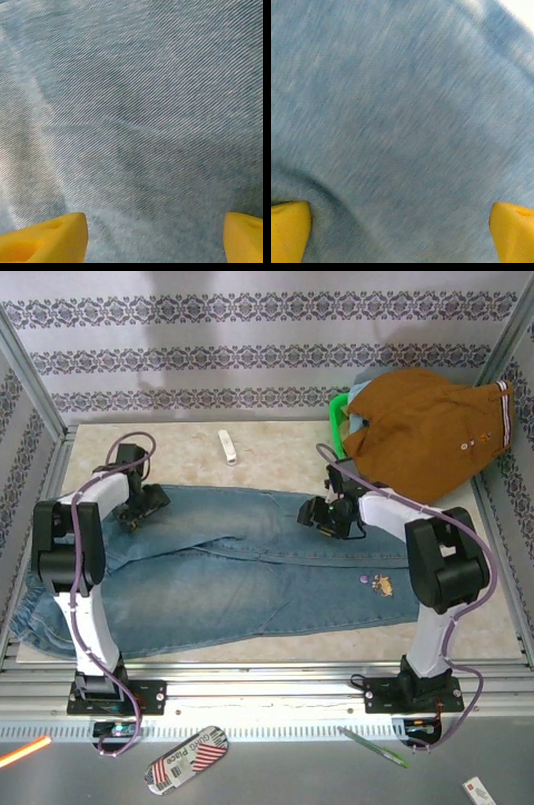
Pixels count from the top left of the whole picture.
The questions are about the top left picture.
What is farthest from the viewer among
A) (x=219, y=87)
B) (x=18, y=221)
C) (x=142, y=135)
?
(x=18, y=221)

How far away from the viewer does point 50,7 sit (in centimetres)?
13.4

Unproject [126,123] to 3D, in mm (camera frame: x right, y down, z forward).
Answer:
(-2, -4, 123)

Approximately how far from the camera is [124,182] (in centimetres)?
13.2

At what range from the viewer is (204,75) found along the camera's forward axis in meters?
0.098

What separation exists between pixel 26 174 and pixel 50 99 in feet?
0.199

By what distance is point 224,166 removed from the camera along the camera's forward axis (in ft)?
0.332

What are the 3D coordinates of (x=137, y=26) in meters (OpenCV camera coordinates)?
(0.003, -0.047, 0.110)

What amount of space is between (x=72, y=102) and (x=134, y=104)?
3.9cm

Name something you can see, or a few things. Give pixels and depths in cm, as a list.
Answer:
- fabric (160, 115): 11.3 cm

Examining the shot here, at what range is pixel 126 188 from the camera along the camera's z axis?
13.2cm

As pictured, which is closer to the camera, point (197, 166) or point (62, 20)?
point (197, 166)

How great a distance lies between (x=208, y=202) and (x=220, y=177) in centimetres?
1.4

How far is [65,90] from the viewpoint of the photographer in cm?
14.1

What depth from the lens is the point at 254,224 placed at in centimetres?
7.7

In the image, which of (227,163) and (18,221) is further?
(18,221)

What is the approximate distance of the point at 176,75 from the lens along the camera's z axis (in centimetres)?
10.5
